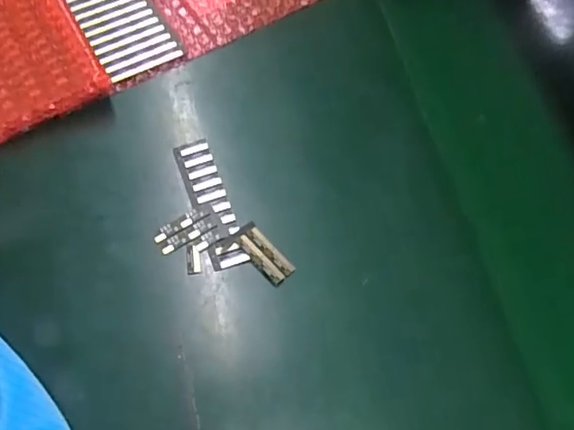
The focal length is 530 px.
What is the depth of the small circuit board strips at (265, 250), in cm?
34.6
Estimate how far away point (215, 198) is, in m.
0.36
